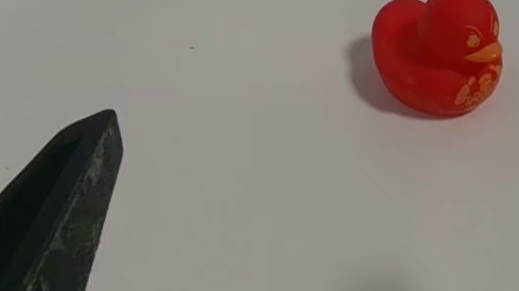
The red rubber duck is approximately 0.04 meters in width.
